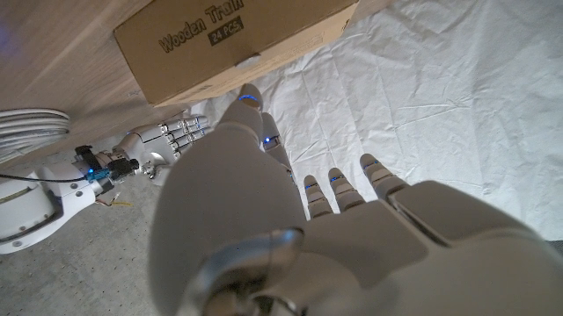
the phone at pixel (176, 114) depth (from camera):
Not found
the white backdrop cloth at pixel (440, 88) vs the surface at (318, 161) closest:
The white backdrop cloth at pixel (440, 88)
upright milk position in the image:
Upright milk not found
the surface at (101, 40) distance to camera:
18 cm
